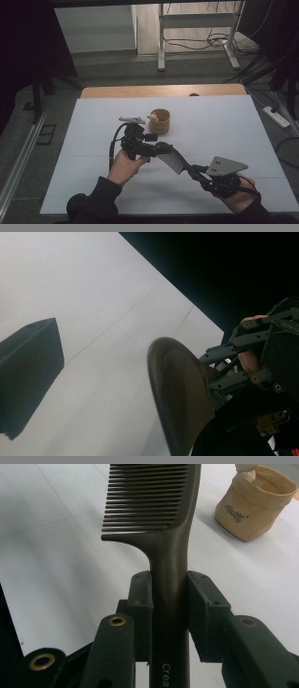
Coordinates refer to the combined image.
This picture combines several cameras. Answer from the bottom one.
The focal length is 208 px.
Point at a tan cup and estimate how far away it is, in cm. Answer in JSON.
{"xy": [253, 504], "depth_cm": 26.4}
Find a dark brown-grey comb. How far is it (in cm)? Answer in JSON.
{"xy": [165, 522], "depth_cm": 8.8}
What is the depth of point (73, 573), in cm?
24.0
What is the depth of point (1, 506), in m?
0.295
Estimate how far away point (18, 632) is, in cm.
19.3
